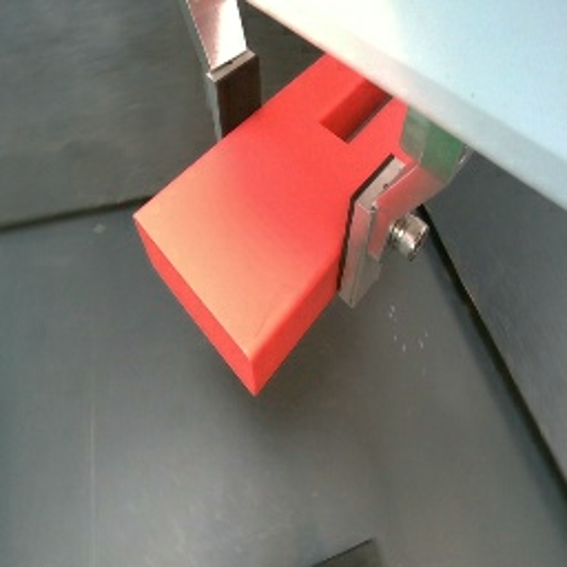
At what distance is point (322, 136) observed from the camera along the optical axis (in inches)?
5.92

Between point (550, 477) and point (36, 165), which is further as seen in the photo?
point (36, 165)

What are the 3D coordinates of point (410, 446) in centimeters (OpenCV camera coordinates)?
(7.9, 7.2, 20.2)

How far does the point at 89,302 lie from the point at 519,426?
0.282 meters

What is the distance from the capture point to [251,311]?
0.370 feet

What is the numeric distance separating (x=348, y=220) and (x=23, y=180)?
9.66 inches

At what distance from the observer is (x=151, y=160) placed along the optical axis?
0.260m

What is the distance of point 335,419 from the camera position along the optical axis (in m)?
0.207

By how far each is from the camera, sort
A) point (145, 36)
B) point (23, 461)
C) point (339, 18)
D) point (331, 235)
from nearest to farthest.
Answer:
point (339, 18), point (331, 235), point (23, 461), point (145, 36)

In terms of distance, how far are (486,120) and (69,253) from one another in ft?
0.870

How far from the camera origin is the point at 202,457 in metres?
0.194

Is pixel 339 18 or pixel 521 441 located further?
pixel 521 441

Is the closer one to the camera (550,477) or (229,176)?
(229,176)

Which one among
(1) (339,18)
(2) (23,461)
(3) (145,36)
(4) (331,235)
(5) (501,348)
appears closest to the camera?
(1) (339,18)

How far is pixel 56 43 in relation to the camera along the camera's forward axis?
233 millimetres

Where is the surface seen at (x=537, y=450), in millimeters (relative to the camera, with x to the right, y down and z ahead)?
(155, 75, 204)

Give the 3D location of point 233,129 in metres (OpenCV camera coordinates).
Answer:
(-0.020, -0.052, 0.157)

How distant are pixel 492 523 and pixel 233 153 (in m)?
0.199

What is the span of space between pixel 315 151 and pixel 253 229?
4.1 cm

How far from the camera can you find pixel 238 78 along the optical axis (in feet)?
0.474

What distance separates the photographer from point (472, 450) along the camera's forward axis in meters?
0.202

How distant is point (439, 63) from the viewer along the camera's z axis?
0.208 ft

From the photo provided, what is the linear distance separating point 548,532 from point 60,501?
0.261 meters
